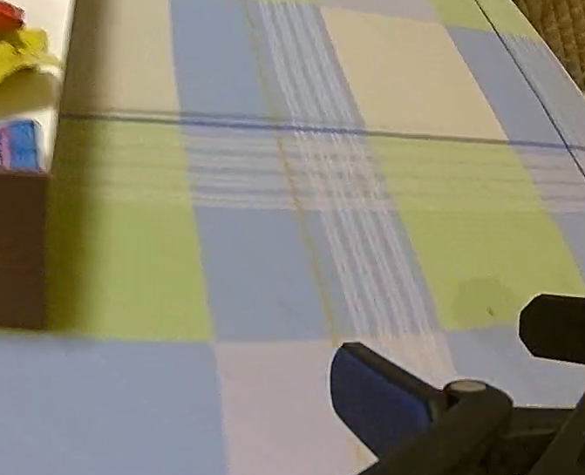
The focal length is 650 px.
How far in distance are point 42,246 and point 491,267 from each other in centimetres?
29.7

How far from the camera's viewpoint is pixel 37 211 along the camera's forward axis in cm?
22.8

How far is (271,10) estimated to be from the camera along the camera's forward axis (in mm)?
545

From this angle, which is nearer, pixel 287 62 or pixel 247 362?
pixel 247 362

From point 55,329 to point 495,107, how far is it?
0.42m

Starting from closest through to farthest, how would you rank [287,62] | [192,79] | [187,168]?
[187,168]
[192,79]
[287,62]

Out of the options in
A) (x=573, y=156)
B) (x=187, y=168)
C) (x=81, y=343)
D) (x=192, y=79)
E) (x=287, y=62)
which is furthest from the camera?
(x=573, y=156)

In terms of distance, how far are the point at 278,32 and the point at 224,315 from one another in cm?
28.2

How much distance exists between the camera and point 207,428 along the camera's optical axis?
29.6 centimetres

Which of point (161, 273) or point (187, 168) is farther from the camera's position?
point (187, 168)

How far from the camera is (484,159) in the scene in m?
0.50

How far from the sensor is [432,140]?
49.3 centimetres

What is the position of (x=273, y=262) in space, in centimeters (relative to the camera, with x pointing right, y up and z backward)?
(-1.1, -1.4, -37.3)

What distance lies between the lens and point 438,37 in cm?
59.9

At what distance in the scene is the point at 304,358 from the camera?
337 millimetres

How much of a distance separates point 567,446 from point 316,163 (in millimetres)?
367

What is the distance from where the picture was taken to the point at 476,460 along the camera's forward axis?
0.08m

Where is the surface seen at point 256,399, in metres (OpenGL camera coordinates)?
(-0.015, -0.080, -0.314)

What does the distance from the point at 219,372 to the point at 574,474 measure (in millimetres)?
256

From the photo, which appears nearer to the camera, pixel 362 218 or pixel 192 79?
pixel 362 218

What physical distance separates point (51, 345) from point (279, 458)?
0.12 meters

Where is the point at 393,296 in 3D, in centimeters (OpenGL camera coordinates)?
(6.1, -3.5, -38.4)

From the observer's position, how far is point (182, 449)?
0.28m
